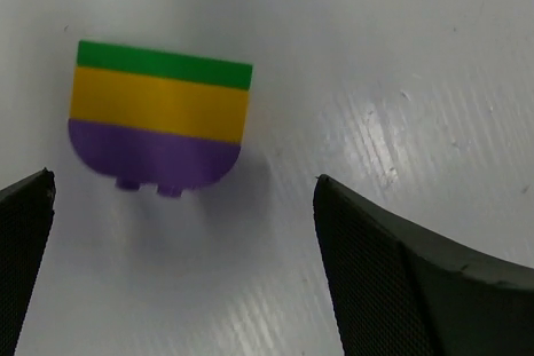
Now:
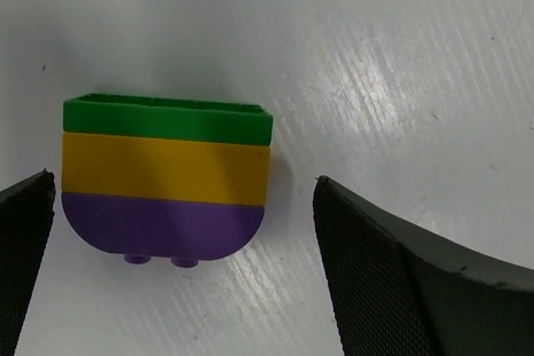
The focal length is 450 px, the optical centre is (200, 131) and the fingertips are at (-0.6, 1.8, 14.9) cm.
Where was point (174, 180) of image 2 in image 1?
[166, 114]
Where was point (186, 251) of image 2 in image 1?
[171, 179]
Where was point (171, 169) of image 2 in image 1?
[164, 105]
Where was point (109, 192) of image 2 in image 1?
[109, 121]
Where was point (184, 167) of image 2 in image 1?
[175, 103]
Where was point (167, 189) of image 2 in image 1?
[159, 122]
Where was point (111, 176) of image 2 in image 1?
[112, 107]
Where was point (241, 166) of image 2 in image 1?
[224, 106]
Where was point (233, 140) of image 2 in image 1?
[219, 82]
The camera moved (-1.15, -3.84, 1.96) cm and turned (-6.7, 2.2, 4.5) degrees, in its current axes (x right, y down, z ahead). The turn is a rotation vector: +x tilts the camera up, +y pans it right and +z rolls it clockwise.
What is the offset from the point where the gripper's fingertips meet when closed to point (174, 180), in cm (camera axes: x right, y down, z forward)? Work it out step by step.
Match in image 1: (166, 114)
Lens distortion: small
Without the rotation = (166, 114) rotated by (6.7, -2.2, -4.5) degrees = (145, 64)
Shift in y = 64 - 180 = -116 px
Pixels from centre = 64 - 131 = -67 px
Depth = (focal length * move down - pixels from centre * move ahead) / shift = (450 * (-3.84) - (-67) * 1.96) / (-116) = (-1728 - (-131.32)) / (-116) = -1596.68 / (-116) = 13.8 cm
Right of the camera = (x - centre x) * depth / focal length = (174 - 200) * 13.8 / 450 = -0.8 cm
Down from the camera = (y - centre y) * depth / focal length = (180 - 131) * 13.8 / 450 = 1.5 cm
From the fingertips = (right, down, depth) - fingertips = (-0.8, 1.5, 13.8) - (-0.6, 1.8, 14.9) = (-0.2, -0.3, -1.1) cm
Between the fingers? maybe
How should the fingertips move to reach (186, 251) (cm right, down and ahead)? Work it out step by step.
Match in image 1: (171, 179)
Lens distortion: small
Without the rotation = (171, 179) rotated by (6.7, -2.2, -4.5) degrees = (156, 129)
Shift in y = 129 - 251 = -122 px
Pixels from centre = 129 - 131 = -2 px
Depth = (focal length * move down - pixels from centre * move ahead) / shift = (450 * (-3.84) - (-2) * 1.96) / (-122) = (-1728 - (-3.92)) / (-122) = -1724.08 / (-122) = 14.1 cm
Right of the camera = (x - centre x) * depth / focal length = (186 - 200) * 14.1 / 450 = -0.4 cm
Down from the camera = (y - centre y) * depth / focal length = (251 - 131) * 14.1 / 450 = 3.8 cm
From the fingertips = (right, down, depth) - fingertips = (-0.4, 3.8, 14.1) - (-0.6, 1.8, 14.9) = (0.2, 2.0, -0.8) cm
Between the fingers? yes
